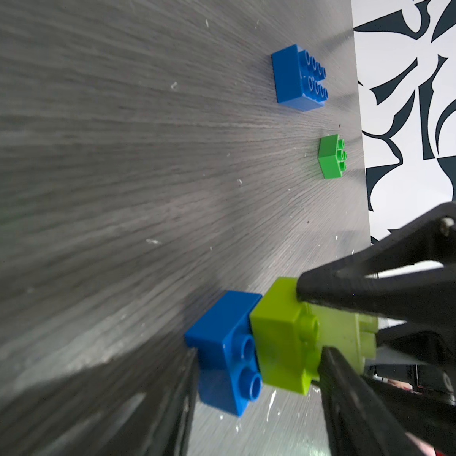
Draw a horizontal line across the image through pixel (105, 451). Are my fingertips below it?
no
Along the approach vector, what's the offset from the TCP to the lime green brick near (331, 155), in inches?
about 7.7 in
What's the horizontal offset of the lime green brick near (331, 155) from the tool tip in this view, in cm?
right: 8.0 cm
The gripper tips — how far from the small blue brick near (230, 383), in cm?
about 1.1 cm
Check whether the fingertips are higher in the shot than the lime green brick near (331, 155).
no
